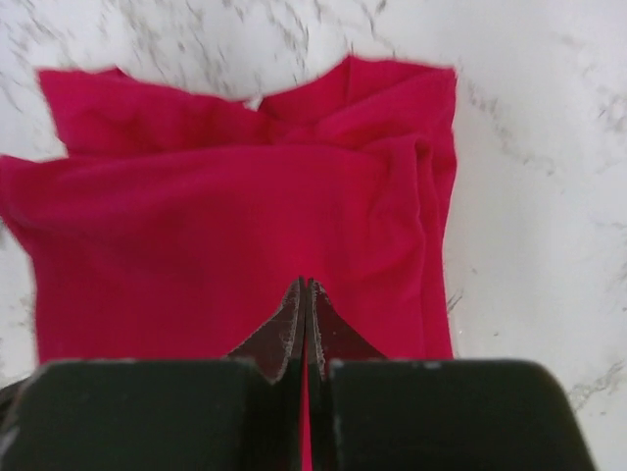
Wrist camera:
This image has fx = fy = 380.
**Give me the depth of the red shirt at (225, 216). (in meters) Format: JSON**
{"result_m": 0.184}

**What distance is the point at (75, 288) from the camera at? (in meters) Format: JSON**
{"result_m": 0.188}

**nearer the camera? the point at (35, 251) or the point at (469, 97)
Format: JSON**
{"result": "point at (35, 251)"}

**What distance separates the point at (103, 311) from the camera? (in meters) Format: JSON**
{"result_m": 0.188}

